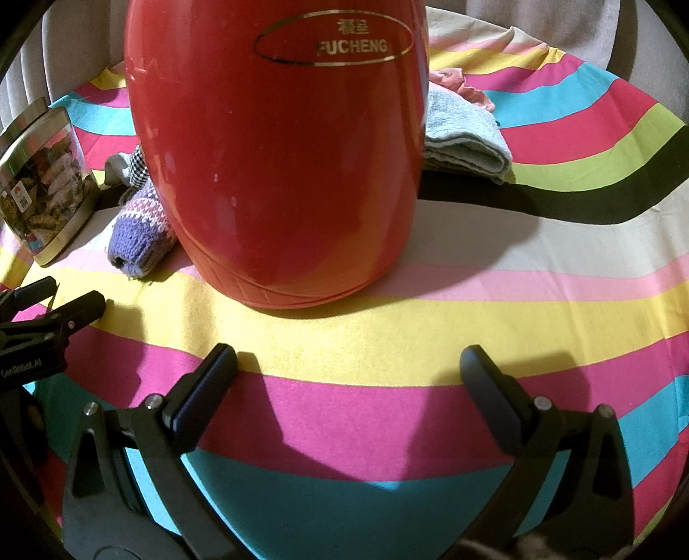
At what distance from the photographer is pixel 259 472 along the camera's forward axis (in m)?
0.08

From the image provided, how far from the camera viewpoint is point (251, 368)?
0.10 m

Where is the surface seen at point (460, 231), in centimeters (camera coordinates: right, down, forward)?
(7.0, -2.5, 15.4)

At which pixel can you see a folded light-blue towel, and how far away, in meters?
(465,138), 0.166 meters

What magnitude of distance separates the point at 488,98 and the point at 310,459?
34.9 centimetres

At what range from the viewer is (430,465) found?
0.262 ft

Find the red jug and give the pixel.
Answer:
(284, 151)

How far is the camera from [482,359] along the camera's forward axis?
9.0 cm

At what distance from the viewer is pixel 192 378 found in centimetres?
7.7

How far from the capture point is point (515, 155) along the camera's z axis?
219mm

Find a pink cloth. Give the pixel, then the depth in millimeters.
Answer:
(457, 84), 216 millimeters

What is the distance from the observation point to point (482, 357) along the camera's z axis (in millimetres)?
91

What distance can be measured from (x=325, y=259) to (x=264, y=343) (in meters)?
0.05

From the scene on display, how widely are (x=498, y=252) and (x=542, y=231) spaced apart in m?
0.06

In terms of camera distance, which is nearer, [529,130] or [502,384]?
[502,384]

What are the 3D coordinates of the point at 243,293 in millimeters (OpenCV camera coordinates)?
(-43, 9, 103)

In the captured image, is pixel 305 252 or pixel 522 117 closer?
pixel 305 252

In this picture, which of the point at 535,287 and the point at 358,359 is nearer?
the point at 358,359

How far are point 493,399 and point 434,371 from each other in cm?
3.2

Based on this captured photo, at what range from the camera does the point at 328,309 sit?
120 millimetres
